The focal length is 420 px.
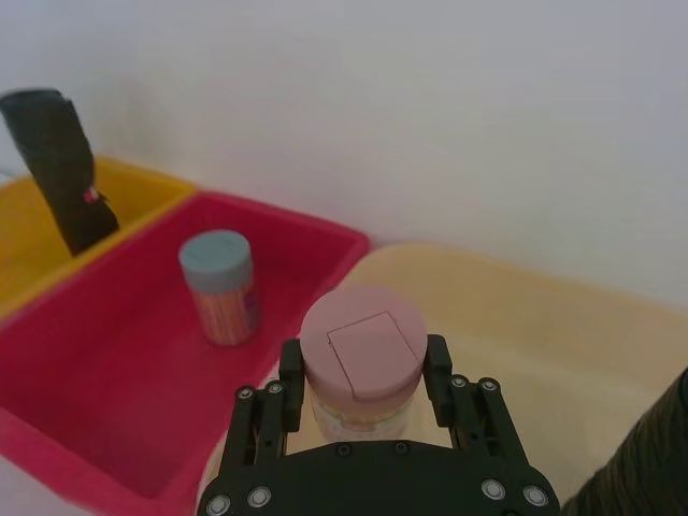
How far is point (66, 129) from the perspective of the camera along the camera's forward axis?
316 mm

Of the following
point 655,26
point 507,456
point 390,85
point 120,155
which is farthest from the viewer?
point 120,155

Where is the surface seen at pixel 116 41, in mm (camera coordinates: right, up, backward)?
(-200, 194, -375)

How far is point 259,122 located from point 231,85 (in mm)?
36

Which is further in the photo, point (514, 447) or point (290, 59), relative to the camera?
point (290, 59)

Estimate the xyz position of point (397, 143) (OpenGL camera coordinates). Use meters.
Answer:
(0.040, 0.080, -0.296)

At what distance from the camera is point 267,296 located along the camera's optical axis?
0.380 meters

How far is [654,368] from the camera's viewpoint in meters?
0.269

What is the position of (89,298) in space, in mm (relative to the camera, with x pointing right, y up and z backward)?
(-195, -31, -328)

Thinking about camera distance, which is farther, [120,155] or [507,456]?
[120,155]

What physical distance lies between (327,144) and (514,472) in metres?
0.272

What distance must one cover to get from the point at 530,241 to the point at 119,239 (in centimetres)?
32.4

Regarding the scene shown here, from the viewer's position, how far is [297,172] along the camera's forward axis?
1.192 ft

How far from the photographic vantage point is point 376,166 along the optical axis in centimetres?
31.6

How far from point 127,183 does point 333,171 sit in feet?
0.771

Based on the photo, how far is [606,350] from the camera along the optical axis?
0.279 metres

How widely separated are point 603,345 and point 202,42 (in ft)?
1.206

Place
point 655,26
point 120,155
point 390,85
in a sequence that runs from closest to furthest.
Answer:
point 655,26
point 390,85
point 120,155

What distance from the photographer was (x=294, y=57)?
29.6 cm

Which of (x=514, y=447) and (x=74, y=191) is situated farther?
(x=74, y=191)

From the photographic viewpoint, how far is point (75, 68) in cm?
41.8

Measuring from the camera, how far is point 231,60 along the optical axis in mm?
327

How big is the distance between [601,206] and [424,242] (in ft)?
0.408
